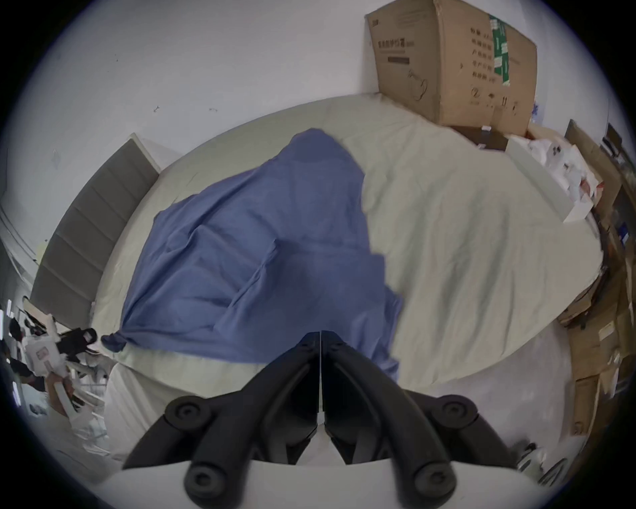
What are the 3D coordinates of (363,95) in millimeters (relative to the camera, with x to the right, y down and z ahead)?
(234, -821, 740)

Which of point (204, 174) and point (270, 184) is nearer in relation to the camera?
point (270, 184)

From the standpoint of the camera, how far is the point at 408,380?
161 millimetres

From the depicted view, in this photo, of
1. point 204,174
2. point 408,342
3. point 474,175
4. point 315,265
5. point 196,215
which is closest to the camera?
point 408,342

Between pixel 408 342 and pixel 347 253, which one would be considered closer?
pixel 408 342

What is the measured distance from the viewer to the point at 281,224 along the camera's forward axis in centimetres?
30.7

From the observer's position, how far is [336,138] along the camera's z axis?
0.457m

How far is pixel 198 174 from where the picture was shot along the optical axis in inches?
22.88

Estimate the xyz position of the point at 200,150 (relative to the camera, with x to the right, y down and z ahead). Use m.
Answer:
(-0.643, -0.569, 0.807)

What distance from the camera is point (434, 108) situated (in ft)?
1.376

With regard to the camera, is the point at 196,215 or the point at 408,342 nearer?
the point at 408,342

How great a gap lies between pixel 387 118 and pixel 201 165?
2.379 ft

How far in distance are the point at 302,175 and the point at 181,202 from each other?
395 millimetres

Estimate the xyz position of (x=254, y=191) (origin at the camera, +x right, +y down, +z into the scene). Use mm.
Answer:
(-134, -135, 376)

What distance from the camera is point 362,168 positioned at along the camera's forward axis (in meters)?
0.357

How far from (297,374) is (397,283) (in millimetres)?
187

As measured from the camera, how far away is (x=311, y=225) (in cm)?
29.4

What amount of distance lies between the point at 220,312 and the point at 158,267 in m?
0.216

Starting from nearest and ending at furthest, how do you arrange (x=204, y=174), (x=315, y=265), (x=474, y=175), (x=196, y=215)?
(x=315, y=265), (x=474, y=175), (x=196, y=215), (x=204, y=174)

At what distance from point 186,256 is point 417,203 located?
439 millimetres

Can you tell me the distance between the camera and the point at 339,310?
212 mm

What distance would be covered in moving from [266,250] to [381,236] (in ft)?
0.561

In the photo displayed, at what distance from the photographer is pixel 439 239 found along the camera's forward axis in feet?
0.782
